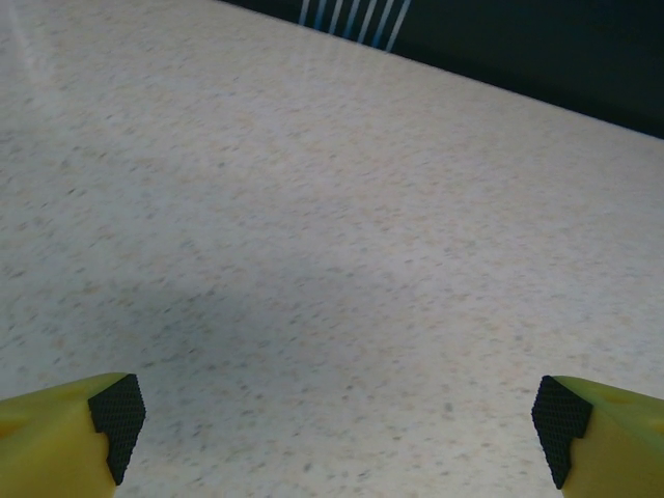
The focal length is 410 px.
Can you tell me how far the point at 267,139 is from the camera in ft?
1.116

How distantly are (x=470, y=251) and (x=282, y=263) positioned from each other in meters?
0.157

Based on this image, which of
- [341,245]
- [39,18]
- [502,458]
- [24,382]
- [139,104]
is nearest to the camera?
[24,382]

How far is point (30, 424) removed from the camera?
0.222ft

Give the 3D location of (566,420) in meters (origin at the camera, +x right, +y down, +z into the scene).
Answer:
(0.048, 0.035, 0.081)

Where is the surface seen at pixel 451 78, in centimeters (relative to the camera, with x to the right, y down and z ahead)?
(14.7, -20.8, 49.1)

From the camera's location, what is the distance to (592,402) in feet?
0.245

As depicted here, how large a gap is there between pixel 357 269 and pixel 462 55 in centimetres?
37.0

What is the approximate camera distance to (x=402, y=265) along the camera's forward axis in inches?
11.95

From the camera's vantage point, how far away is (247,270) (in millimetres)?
265

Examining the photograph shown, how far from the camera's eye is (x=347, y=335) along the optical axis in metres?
0.258

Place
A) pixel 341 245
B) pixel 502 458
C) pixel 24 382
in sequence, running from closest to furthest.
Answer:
pixel 24 382, pixel 502 458, pixel 341 245

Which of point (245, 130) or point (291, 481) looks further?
point (245, 130)

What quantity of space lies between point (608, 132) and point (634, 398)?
577mm

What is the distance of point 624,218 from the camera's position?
0.422m

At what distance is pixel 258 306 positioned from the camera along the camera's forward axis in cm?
25.3

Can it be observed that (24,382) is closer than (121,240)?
Yes

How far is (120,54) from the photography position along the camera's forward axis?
352 millimetres

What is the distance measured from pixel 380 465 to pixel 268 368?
81 millimetres

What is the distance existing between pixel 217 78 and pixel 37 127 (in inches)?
5.95

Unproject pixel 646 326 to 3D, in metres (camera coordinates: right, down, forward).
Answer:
(0.267, 0.066, 0.338)

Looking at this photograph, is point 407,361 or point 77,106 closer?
point 407,361

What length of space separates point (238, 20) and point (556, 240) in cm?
39.8
